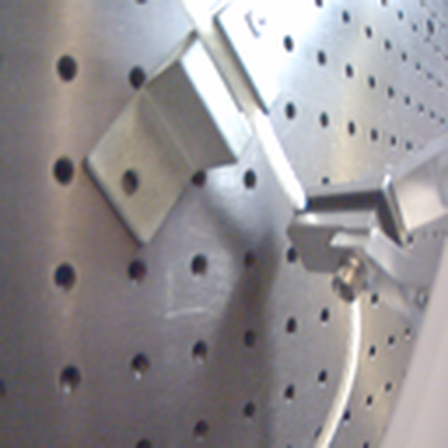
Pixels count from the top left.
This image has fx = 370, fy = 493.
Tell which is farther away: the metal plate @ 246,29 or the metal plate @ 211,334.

The metal plate @ 211,334

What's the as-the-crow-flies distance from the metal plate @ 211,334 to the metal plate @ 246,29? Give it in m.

0.086 m

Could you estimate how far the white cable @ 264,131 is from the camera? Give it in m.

0.129 m

